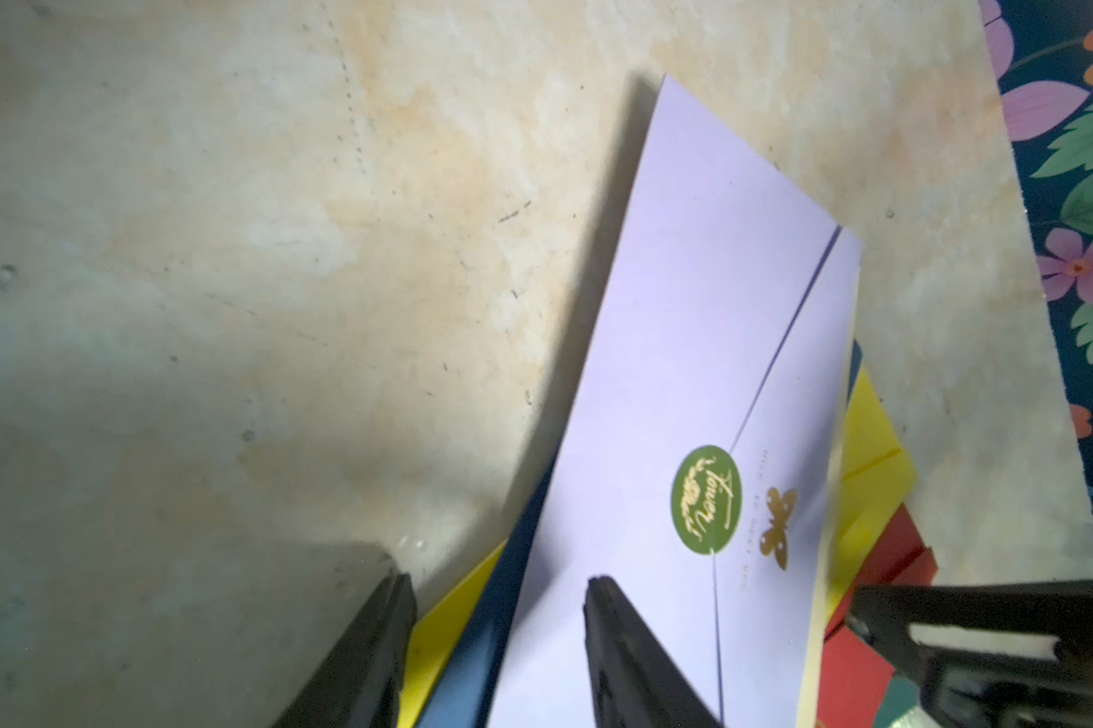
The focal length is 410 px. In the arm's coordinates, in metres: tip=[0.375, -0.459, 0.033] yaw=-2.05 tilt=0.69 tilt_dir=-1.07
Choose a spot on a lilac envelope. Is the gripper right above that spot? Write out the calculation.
Lilac envelope: pixel (684, 353)
Spot straight below the gripper: (486, 577)
Gap right in the picture ≈ 0.066 m
Gap up in the picture ≈ 0.057 m
Picture right, in the arm's axes = (cos(yaw), sin(yaw)) = (cos(-2.05), sin(-2.05)) = (-0.461, -0.887)
Picture up, in the arm's axes = (-sin(yaw), cos(yaw)) = (0.887, -0.461)
Move = gap right · picture right + gap up · picture up = 0.066 · (-0.461, -0.887) + 0.057 · (0.887, -0.461) = (0.020, -0.085) m
Target = tip + move = (0.375, -0.459) + (0.020, -0.085) = (0.395, -0.544) m
Distance to move = √(0.020² + (-0.085)²) = 0.087 m
Lined up (within 0.02 m)? 0.087 ≥ 0.02, so no
